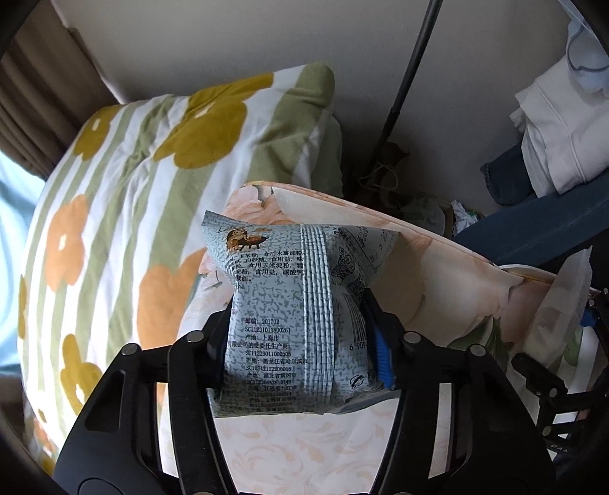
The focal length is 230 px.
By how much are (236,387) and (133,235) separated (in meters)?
0.430

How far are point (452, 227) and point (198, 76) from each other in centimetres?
107.4

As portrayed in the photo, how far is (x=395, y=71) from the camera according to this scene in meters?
0.431

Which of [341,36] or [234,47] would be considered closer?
[341,36]

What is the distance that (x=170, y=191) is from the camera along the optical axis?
13.35 inches

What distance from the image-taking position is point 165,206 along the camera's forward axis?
0.333m

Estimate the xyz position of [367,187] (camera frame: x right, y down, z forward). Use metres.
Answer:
(0.179, -0.127, 0.636)

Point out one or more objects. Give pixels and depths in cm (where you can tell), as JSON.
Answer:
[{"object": "grey-blue snack packet", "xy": [289, 305], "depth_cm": 8.1}, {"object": "pale floral bedsheet", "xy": [289, 453]}]

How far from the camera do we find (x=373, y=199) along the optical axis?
664mm

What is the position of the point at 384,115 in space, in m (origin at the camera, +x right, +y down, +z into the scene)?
(0.227, -0.330, 0.573)

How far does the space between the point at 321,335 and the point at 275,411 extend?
1.38 inches

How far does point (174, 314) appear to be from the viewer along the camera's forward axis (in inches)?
10.77

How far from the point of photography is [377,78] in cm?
46.9

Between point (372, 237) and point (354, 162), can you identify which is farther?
point (354, 162)

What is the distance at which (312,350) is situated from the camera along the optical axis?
0.072 meters

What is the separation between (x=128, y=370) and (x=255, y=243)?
0.243 ft

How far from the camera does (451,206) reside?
817 mm

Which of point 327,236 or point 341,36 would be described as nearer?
point 327,236
